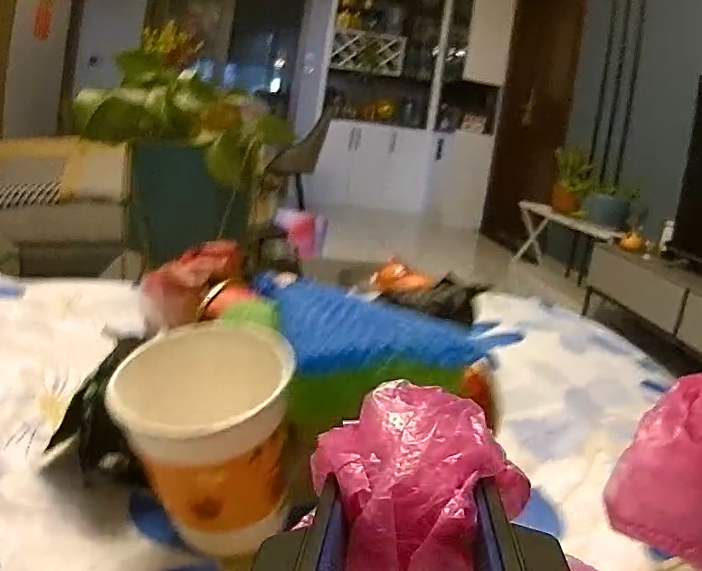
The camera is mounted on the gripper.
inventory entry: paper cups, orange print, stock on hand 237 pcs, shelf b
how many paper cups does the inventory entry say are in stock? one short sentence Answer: the entry says there are 237 pcs in stock.
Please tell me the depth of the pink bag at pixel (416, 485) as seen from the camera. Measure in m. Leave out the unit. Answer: 0.10
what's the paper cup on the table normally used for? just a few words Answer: holding drinks
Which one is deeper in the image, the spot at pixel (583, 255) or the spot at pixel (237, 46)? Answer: spot at pixel (237, 46)
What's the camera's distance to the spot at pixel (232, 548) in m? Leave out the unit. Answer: 0.21
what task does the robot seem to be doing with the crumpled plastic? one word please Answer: grasping
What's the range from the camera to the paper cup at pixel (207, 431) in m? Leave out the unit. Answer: 0.17
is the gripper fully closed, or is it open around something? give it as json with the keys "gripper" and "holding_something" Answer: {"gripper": "partly open", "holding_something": true}
